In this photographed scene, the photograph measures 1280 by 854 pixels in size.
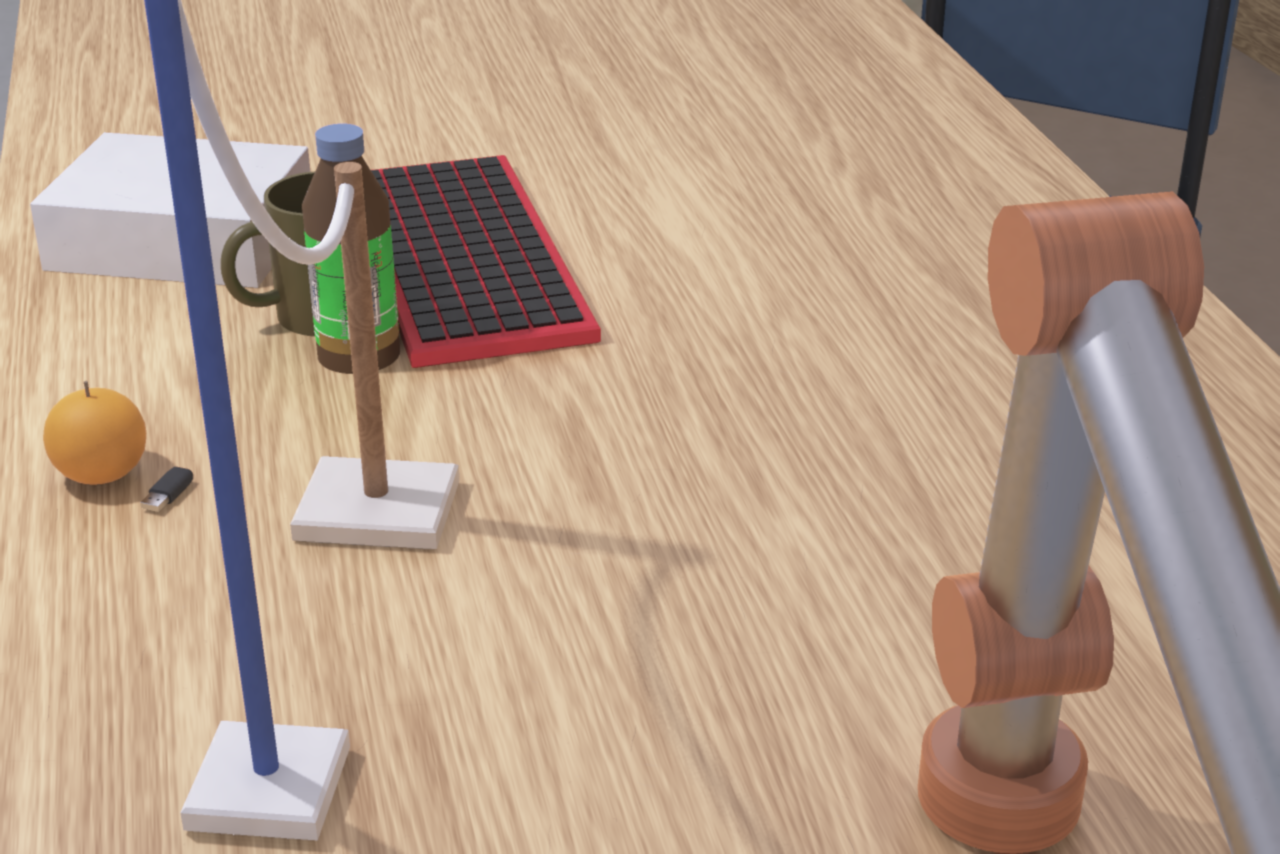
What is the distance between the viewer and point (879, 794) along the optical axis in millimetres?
912

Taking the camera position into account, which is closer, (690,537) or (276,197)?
(690,537)

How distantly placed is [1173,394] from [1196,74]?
1936 millimetres

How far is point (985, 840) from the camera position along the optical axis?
2.859 feet

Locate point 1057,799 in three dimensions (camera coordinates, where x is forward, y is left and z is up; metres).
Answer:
(0.863, -0.190, -0.170)

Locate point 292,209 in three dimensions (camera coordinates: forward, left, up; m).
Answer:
(1.313, 0.241, 0.151)

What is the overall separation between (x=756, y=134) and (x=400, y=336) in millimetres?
438

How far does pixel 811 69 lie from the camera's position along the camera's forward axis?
5.660 ft

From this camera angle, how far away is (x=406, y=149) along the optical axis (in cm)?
157.1

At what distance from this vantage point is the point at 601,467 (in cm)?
115.8

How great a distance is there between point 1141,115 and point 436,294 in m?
1.52

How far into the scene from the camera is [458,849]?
88.0 cm

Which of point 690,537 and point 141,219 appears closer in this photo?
point 690,537

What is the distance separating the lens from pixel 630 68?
172.7 centimetres

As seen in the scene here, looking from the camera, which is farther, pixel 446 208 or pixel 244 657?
pixel 446 208

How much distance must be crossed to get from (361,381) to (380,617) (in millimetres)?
134

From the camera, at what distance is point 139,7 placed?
186.8 cm
